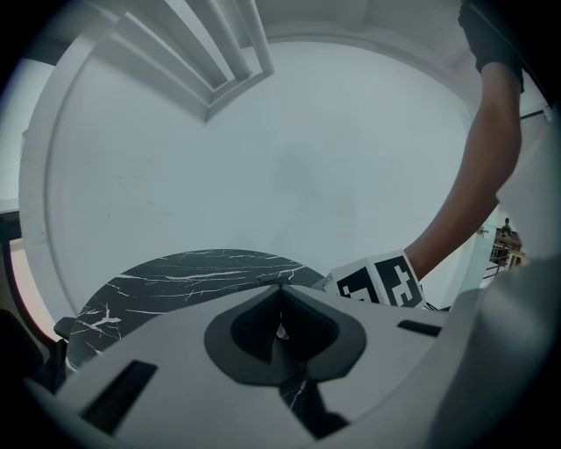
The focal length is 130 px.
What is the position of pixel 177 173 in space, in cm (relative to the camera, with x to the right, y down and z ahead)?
(-66.6, -32.4, 69.7)

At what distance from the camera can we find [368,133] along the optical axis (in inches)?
25.88

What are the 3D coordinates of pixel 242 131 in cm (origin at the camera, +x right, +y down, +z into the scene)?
(-26.6, -63.5, 79.3)

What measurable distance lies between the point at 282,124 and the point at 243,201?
57.9cm

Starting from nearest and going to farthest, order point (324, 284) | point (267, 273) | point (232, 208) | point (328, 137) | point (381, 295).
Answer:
point (381, 295) < point (324, 284) < point (267, 273) < point (328, 137) < point (232, 208)

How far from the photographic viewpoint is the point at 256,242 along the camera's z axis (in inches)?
34.91

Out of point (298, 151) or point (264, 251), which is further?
point (264, 251)

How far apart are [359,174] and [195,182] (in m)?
1.129

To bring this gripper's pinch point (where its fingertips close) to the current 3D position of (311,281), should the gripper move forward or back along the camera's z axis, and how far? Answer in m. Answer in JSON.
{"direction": "forward", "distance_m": 0.345}

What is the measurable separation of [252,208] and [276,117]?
0.643 meters

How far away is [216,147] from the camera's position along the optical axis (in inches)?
32.81

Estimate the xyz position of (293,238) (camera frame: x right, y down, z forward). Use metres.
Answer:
(0.081, 0.096, 0.846)

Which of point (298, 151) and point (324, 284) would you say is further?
point (298, 151)

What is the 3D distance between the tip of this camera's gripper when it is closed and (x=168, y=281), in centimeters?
45.6

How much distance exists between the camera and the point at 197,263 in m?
0.486

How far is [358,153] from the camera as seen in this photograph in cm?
69.6

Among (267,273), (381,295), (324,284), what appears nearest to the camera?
(381,295)

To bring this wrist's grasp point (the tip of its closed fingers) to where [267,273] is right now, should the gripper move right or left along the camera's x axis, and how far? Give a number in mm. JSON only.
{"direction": "left", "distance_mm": 58}

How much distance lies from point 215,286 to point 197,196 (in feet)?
2.491

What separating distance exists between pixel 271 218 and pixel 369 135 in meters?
0.847

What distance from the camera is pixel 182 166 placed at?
73.0 cm

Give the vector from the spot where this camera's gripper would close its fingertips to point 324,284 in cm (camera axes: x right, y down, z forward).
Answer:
(5.4, 3.3, 6.1)

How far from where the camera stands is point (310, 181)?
77.8 cm

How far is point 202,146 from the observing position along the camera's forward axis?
2.773 feet

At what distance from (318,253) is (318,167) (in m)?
0.539

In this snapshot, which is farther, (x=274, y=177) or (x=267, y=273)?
(x=274, y=177)

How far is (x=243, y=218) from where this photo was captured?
878 mm
